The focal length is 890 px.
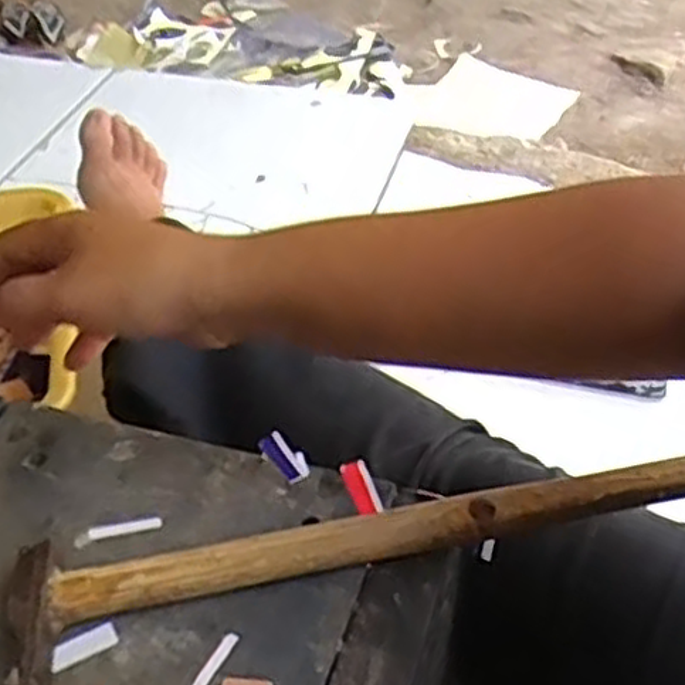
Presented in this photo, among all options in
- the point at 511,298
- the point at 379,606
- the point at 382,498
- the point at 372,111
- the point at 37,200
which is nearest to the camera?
the point at 511,298

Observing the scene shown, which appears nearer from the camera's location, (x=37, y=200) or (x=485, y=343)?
(x=485, y=343)

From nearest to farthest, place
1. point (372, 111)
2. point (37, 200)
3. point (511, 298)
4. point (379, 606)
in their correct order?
point (511, 298)
point (379, 606)
point (37, 200)
point (372, 111)

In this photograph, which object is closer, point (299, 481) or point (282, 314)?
point (282, 314)

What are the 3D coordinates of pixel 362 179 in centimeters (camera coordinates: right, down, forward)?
(2.5, -19.4, 106.0)

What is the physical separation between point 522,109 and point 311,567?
993 millimetres

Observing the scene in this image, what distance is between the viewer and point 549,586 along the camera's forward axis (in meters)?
0.423

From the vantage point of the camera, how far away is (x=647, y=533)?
456 mm

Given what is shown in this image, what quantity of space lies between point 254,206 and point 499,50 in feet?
1.855

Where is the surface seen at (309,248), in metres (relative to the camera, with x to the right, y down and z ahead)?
(-0.012, -0.037, 0.353)

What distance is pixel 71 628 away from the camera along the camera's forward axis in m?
0.375

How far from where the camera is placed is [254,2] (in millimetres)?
1472

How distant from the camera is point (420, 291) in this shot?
0.343m

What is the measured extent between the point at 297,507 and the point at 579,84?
996 mm

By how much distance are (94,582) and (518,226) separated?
0.224 m

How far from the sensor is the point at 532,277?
0.329m

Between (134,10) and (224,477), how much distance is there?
4.186 feet

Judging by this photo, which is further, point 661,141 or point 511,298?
point 661,141

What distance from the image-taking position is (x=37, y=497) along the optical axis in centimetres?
42.8

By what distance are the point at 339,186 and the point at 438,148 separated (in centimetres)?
12.5

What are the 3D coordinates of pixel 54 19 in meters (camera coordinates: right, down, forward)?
(-0.429, -0.485, 1.391)

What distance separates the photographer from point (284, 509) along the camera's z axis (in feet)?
1.350

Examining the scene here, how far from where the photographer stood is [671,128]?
1148mm
